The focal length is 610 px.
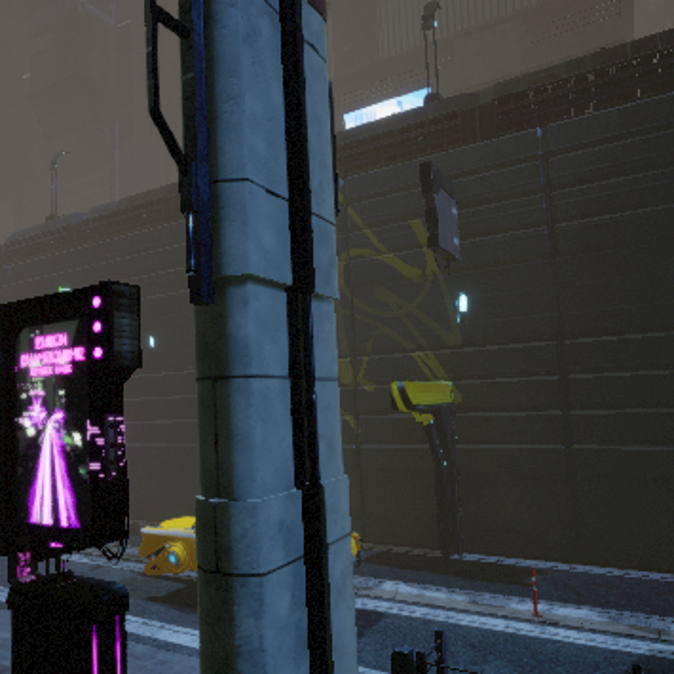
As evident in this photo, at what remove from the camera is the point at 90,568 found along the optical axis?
53.3 feet

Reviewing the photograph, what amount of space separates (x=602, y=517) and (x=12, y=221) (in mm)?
51725

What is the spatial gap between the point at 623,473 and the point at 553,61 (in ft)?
79.2

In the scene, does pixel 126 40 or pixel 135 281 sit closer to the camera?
pixel 135 281

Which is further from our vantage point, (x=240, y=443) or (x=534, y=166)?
(x=534, y=166)

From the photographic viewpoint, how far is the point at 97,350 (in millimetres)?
7036

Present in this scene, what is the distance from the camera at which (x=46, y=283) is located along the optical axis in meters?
26.8

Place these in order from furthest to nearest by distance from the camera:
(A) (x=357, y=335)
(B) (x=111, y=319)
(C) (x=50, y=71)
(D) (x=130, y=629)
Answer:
(C) (x=50, y=71) → (A) (x=357, y=335) → (D) (x=130, y=629) → (B) (x=111, y=319)

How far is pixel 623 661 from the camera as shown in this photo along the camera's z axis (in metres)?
10.9

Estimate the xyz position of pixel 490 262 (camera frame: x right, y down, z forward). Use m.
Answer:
(4.22, -2.08, 18.58)

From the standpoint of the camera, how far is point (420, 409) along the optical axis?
15.8m

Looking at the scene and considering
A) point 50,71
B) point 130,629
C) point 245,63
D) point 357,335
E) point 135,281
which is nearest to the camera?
point 245,63

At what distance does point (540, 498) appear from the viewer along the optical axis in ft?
58.1

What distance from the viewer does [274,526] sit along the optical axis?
5.50 m

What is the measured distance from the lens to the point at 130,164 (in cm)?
4537

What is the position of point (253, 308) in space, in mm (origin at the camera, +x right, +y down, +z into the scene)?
(-813, -257, 5619)

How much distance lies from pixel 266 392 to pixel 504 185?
579 inches

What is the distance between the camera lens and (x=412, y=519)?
62.6ft

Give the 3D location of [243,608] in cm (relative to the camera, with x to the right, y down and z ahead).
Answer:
(-84, 240, 520)

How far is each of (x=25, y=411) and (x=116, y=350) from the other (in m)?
1.92

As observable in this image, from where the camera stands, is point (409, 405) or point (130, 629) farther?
point (409, 405)

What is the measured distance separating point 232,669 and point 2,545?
425 centimetres

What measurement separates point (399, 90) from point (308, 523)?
34.8 m
